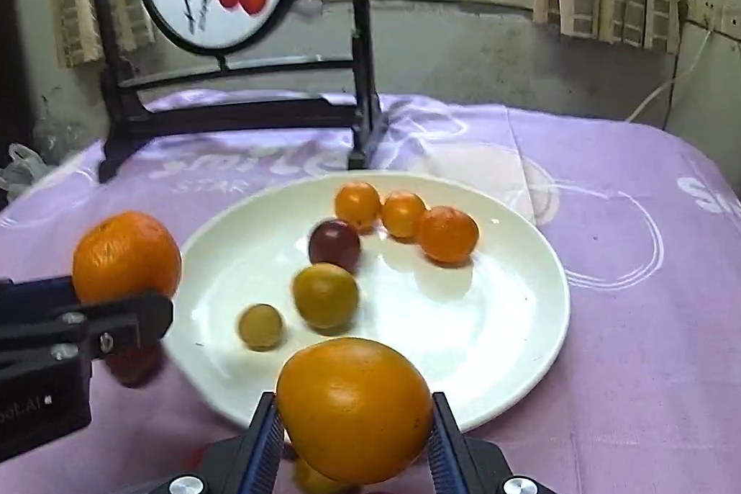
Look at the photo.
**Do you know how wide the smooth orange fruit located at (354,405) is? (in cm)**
3.6

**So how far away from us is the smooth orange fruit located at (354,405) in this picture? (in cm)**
9.7

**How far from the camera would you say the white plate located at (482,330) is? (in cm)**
26.3

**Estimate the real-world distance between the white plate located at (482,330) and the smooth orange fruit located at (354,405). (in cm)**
18.3

